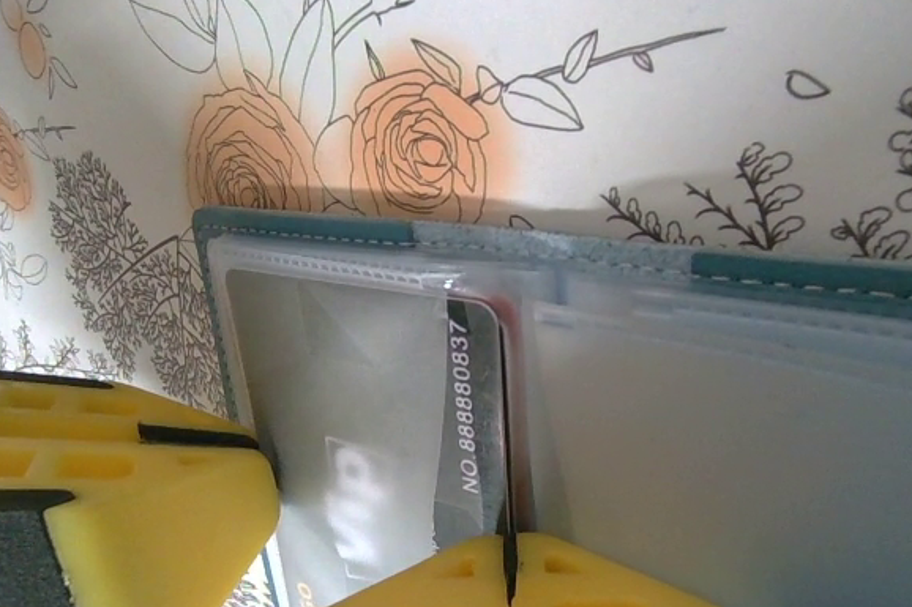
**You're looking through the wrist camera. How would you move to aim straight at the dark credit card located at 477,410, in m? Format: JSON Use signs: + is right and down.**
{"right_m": -0.004, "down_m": -0.027}

